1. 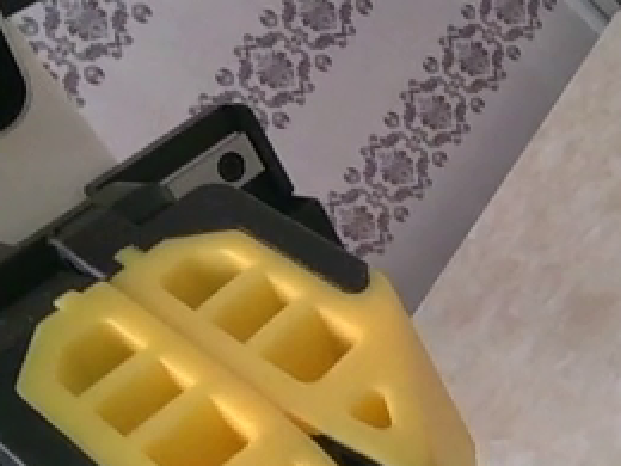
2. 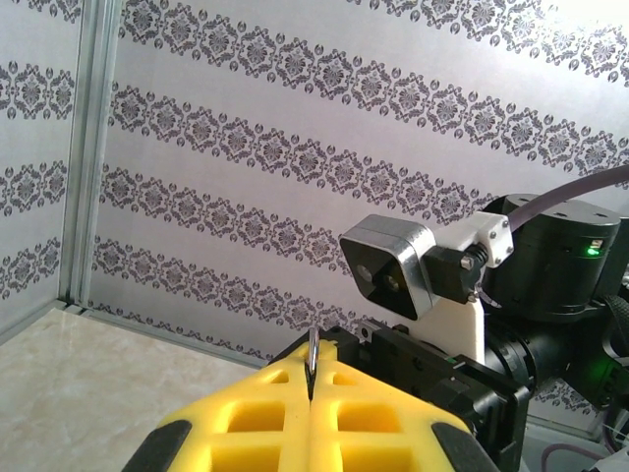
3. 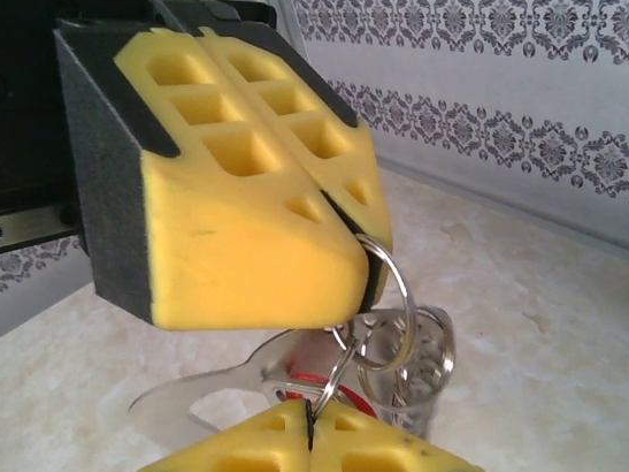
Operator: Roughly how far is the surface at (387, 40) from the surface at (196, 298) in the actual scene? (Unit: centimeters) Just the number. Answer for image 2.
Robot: 53.4
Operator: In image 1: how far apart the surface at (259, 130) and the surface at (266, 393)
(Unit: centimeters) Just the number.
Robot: 8.3
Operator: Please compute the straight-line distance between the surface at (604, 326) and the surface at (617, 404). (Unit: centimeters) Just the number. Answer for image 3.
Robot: 7.6
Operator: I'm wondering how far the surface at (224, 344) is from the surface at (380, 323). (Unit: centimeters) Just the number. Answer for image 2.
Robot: 57.7
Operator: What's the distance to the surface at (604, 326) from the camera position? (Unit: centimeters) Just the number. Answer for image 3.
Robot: 38.8
